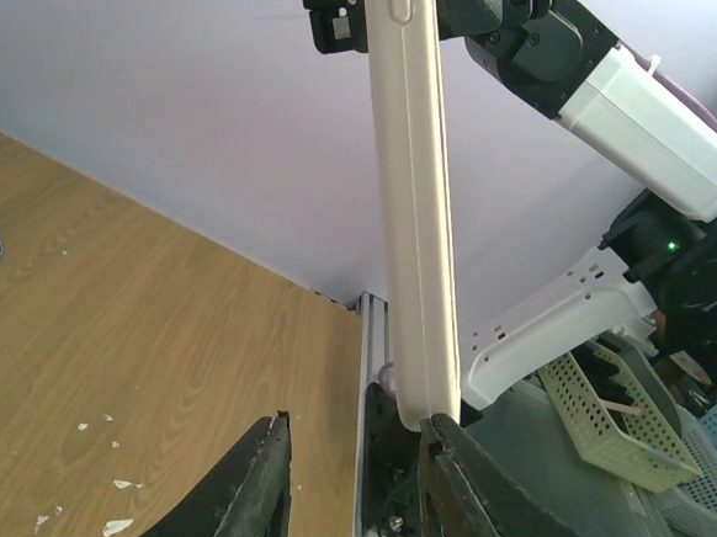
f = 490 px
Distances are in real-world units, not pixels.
distance between the spot at pixel (276, 378) and the spot at pixel (441, 320) - 51.0 centimeters
further back: the spot at pixel (505, 367) or the spot at pixel (441, 320) - the spot at pixel (505, 367)
estimated 3D distance, the spot at pixel (505, 367) to the spot at pixel (144, 379) - 35.5 centimeters
the spot at pixel (276, 378) rearward offset from the spot at pixel (144, 379) - 9.8 centimeters
the spot at pixel (604, 427) / the spot at pixel (710, 301) distance - 42.3 centimeters
the spot at pixel (604, 427) vs the spot at pixel (710, 301) nearer - the spot at pixel (710, 301)
the spot at pixel (153, 351) distance from viewpoint - 50.6 centimeters
